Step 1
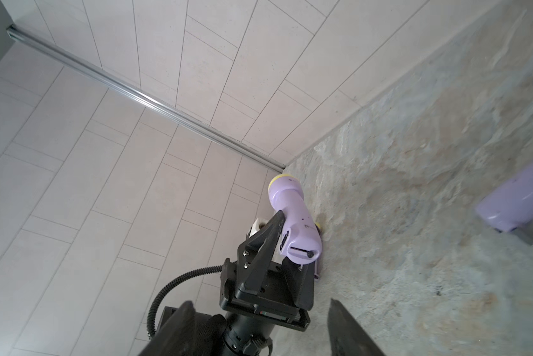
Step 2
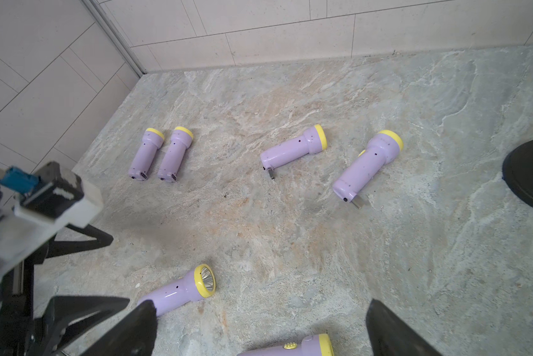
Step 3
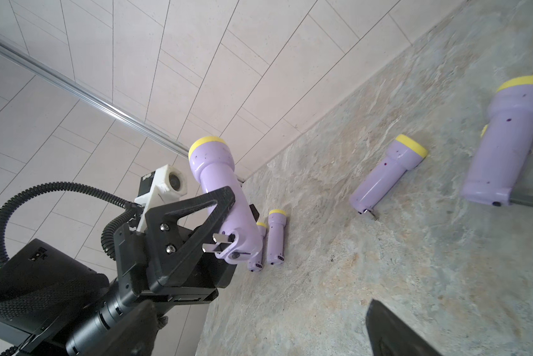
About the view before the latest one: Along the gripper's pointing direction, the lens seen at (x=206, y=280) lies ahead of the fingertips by 17 centimeters.
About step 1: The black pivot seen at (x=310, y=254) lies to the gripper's right.
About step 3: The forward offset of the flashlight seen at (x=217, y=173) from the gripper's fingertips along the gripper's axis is 14 centimeters.
